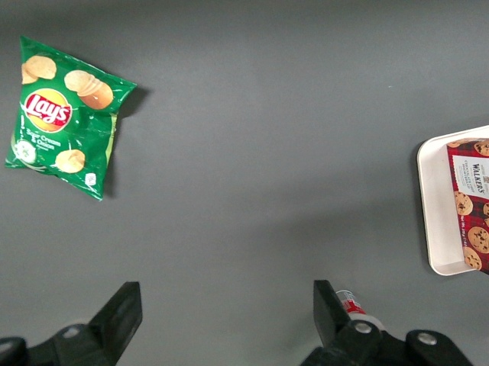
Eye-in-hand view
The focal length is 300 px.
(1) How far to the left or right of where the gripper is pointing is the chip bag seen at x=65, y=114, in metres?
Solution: 0.247 to the left
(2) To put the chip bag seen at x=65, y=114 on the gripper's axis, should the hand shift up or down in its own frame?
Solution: up
